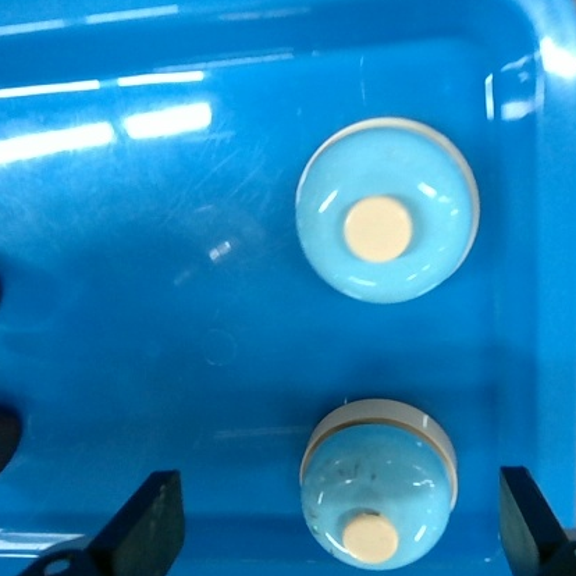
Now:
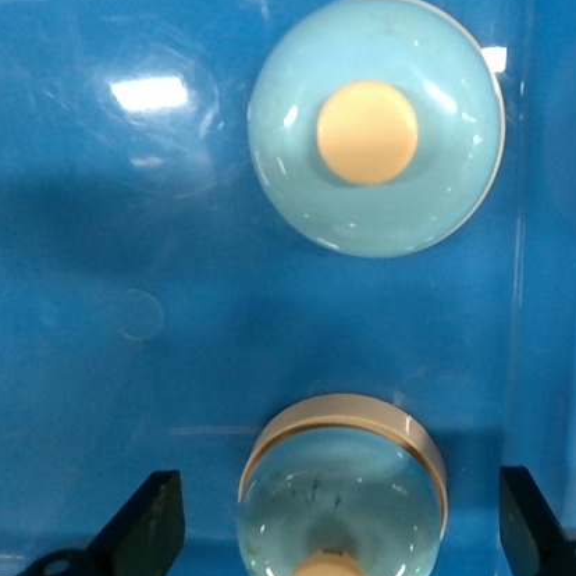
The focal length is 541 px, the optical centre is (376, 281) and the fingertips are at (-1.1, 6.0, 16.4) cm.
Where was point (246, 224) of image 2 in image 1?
[295, 278]
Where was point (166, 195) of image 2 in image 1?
[235, 260]
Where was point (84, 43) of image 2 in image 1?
[172, 156]
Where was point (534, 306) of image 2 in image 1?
[509, 326]
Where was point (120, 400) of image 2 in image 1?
[207, 410]
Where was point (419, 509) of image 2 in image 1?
[433, 483]
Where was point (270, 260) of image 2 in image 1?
[315, 303]
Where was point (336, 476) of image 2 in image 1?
[371, 459]
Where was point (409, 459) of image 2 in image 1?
[424, 445]
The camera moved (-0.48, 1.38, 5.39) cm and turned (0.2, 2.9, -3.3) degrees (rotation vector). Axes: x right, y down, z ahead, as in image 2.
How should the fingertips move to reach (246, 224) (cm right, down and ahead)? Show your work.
Same point in image 1: (295, 278)
Lens distortion: small
Corrected for the turn = (295, 278) rotated by (-0.2, -2.9, 3.3) degrees = (267, 274)
Parallax in y = 274 - 224 = 50 px
Pixels from centre = 274 - 281 = -7 px
Depth = (focal length * move down - pixels from centre * move ahead) / parallax = (541 * 1.38 - (-7) * 5.39) / 50 = (746.58 - (-37.73)) / 50 = 784.31 / 50 = 15.7 cm
Right of the camera = (x - centre x) * depth / focal length = (246 - 376) * 15.7 / 541 = -3.8 cm
Down from the camera = (y - centre y) * depth / focal length = (224 - 281) * 15.7 / 541 = -1.7 cm
Offset = (right, down, depth) - fingertips = (-3.8, -1.7, 15.7) - (-1.1, 6.0, 16.4) = (-2.7, -7.7, -0.7) cm
Between the fingers? no
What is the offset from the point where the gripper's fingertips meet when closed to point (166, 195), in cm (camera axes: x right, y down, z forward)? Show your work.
Same point in image 1: (235, 260)
Lens distortion: small
Corrected for the turn = (235, 260) rotated by (-0.2, -2.9, 3.3) degrees = (207, 253)
Parallax in y = 253 - 195 = 58 px
Pixels from centre = 253 - 281 = -28 px
Depth = (focal length * move down - pixels from centre * move ahead) / parallax = (541 * 1.38 - (-28) * 5.39) / 58 = (746.58 - (-150.92)) / 58 = 897.5 / 58 = 15.5 cm
Right of the camera = (x - centre x) * depth / focal length = (166 - 376) * 15.5 / 541 = -6.0 cm
Down from the camera = (y - centre y) * depth / focal length = (195 - 281) * 15.5 / 541 = -2.5 cm
Offset = (right, down, depth) - fingertips = (-6.0, -2.5, 15.5) - (-1.1, 6.0, 16.4) = (-4.9, -8.5, -0.9) cm
Between the fingers? no
